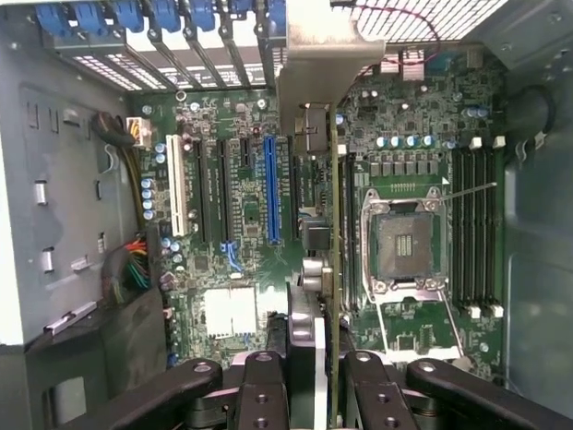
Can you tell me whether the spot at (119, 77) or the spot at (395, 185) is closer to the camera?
The spot at (119, 77)

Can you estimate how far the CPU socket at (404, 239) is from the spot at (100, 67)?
0.272 m

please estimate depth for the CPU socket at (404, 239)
0.323 m

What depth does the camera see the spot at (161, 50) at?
0.222 m

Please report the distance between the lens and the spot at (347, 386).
0.100 m

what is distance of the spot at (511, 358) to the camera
0.321 m

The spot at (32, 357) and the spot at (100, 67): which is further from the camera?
The spot at (100, 67)

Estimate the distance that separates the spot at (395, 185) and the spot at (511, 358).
0.188 m

